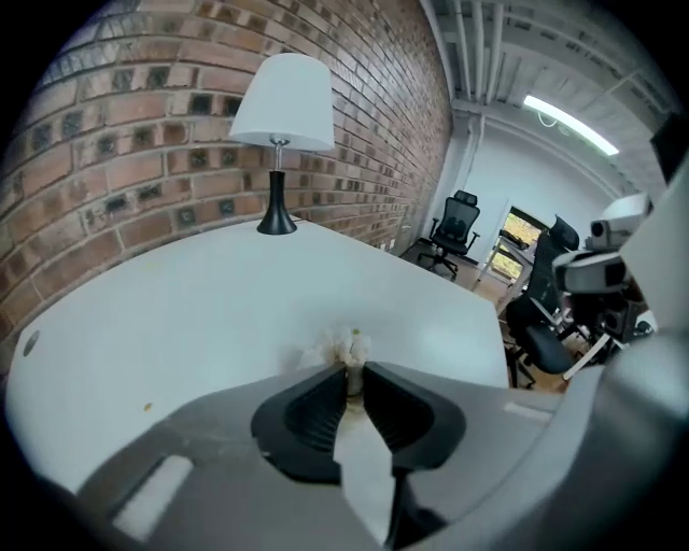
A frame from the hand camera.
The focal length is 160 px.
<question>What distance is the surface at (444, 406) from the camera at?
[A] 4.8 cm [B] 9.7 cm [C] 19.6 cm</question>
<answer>[A] 4.8 cm</answer>
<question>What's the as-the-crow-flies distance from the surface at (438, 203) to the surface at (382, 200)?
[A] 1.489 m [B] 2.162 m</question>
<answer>[B] 2.162 m</answer>
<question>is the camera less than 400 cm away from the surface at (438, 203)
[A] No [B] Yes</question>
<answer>[B] Yes</answer>
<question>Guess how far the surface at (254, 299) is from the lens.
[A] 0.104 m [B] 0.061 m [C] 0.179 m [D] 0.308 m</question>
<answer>[C] 0.179 m</answer>
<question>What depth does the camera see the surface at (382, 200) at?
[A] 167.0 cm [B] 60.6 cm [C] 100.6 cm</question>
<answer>[C] 100.6 cm</answer>
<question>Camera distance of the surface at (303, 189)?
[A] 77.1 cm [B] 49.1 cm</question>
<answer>[B] 49.1 cm</answer>
